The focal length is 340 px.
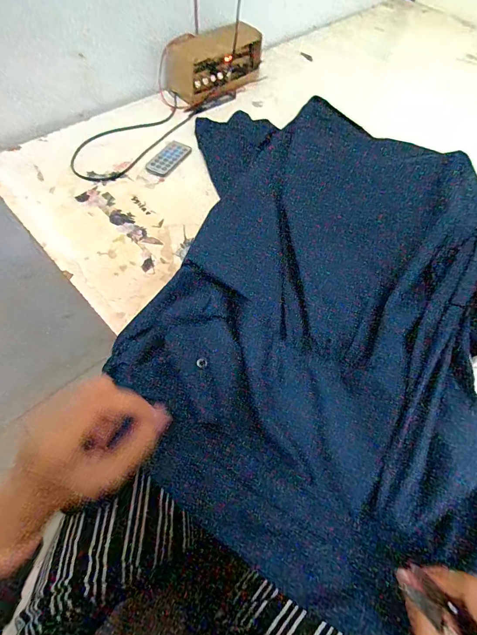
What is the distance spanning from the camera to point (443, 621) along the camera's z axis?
0.230 meters

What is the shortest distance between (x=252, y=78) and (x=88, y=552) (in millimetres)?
852

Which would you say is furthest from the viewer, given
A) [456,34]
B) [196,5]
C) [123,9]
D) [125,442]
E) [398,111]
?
[456,34]

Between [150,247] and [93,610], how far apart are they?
0.444 metres

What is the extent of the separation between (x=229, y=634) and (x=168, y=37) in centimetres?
92.4

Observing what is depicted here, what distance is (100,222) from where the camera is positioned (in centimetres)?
49.8

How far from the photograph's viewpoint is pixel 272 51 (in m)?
0.767

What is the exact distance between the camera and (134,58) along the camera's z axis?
2.040 ft

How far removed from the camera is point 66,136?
1.898ft

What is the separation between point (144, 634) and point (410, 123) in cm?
97.8

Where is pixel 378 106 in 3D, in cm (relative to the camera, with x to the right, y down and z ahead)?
(30.2, -45.8, 74.3)

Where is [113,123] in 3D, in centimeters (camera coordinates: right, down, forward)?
(-22.1, -34.4, 60.9)

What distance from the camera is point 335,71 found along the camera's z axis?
2.491ft

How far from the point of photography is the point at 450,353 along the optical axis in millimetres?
357

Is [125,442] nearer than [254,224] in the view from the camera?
Yes

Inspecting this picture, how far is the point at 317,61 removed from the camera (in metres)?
0.767

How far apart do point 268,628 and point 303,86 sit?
2.985ft

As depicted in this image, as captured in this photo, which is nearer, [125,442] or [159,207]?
[125,442]

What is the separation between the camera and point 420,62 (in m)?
0.807

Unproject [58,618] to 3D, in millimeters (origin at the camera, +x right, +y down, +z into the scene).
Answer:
(-203, 340, 387)

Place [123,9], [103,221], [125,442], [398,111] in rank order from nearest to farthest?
[125,442]
[103,221]
[123,9]
[398,111]

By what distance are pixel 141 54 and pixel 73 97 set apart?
0.150m

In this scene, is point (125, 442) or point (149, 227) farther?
point (149, 227)
